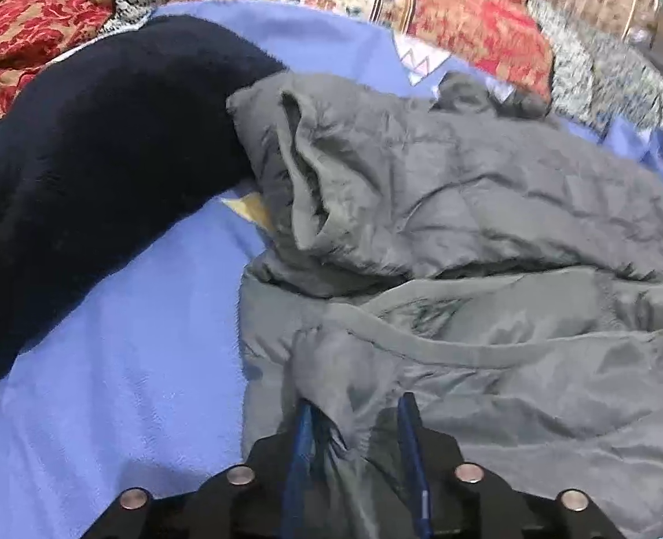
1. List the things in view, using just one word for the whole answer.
Fabrics
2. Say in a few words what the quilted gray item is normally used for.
Keeping a person warm
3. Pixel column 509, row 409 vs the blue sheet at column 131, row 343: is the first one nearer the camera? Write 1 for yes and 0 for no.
1
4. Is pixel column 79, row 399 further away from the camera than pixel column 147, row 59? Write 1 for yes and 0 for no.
0
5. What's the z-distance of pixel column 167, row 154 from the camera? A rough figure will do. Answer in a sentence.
Pixel column 167, row 154 sits about 0.23 meters away.
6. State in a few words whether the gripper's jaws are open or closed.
They are open
